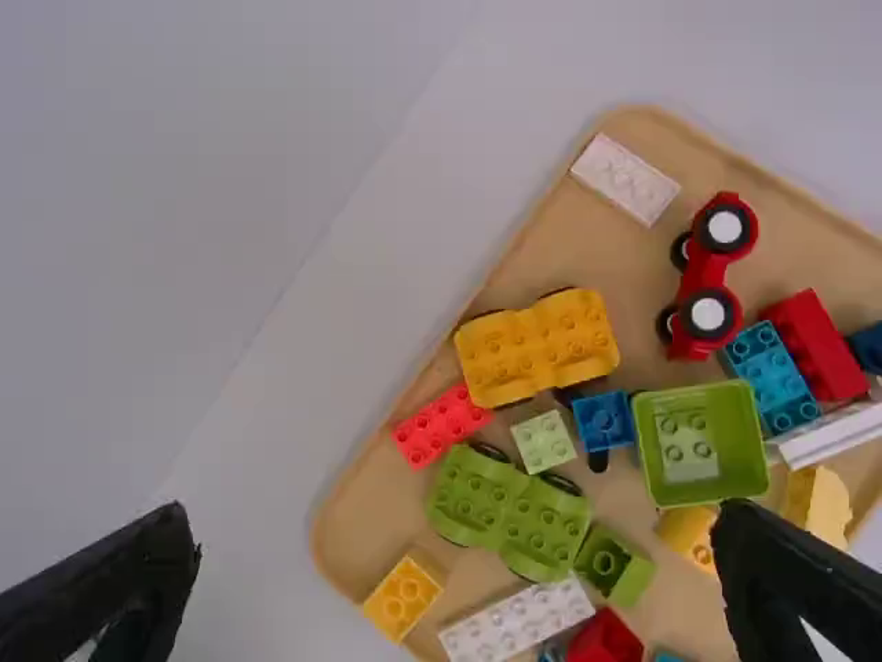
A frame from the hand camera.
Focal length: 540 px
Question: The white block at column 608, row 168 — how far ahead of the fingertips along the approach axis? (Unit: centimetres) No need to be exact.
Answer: 31

